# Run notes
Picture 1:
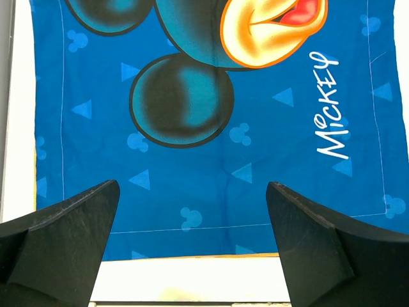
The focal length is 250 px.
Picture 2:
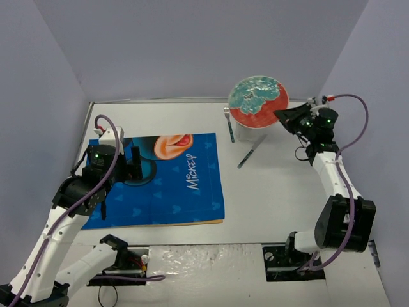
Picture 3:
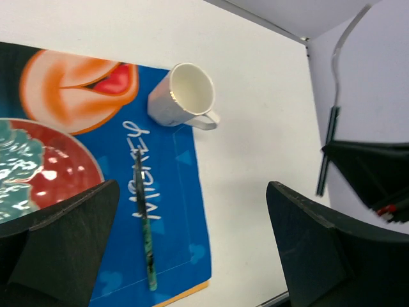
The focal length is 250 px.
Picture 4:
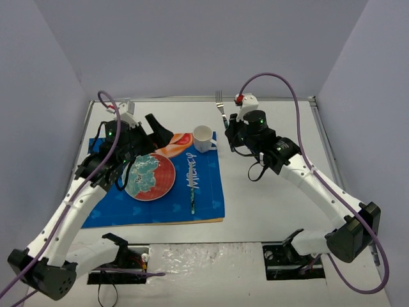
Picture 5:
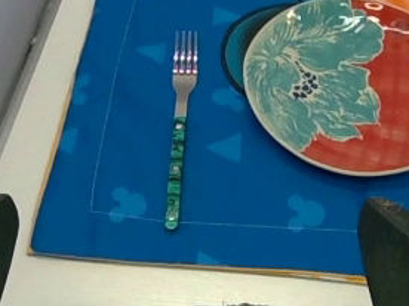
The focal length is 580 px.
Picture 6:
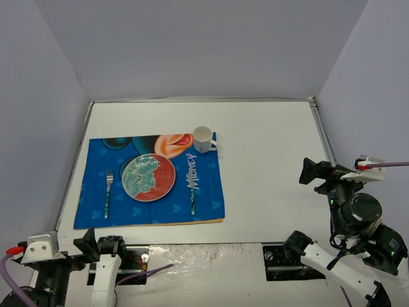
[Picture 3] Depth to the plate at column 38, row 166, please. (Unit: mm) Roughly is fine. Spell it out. Three hundred thirty-two millimetres
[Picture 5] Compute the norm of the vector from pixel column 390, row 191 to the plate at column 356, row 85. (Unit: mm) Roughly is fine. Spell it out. One hundred sixteen millimetres
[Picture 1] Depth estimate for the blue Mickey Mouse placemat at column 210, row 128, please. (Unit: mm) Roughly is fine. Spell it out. Three hundred eighty-three millimetres
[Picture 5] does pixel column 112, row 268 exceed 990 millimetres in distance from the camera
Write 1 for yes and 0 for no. 0
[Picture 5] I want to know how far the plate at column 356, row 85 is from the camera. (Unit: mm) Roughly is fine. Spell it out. Five hundred seventy-one millimetres
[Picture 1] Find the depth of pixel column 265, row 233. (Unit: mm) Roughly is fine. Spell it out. Three hundred seventy-four millimetres
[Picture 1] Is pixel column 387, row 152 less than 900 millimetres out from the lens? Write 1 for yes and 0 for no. 1
